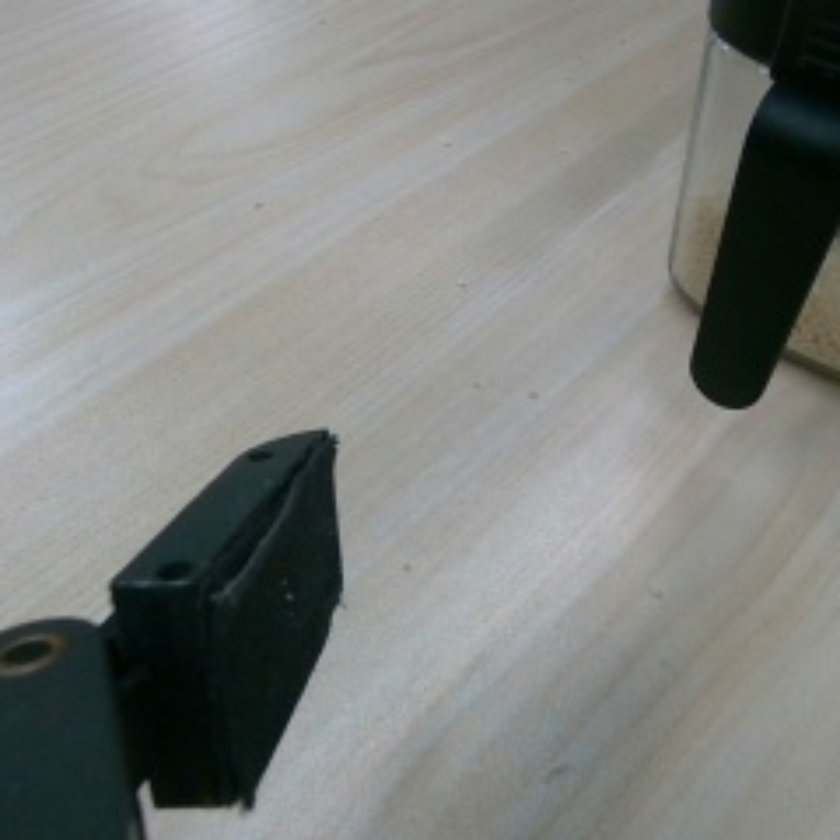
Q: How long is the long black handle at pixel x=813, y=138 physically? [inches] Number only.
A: 2.2
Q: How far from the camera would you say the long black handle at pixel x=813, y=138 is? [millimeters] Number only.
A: 114
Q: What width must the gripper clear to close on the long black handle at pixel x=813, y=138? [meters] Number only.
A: 0.017
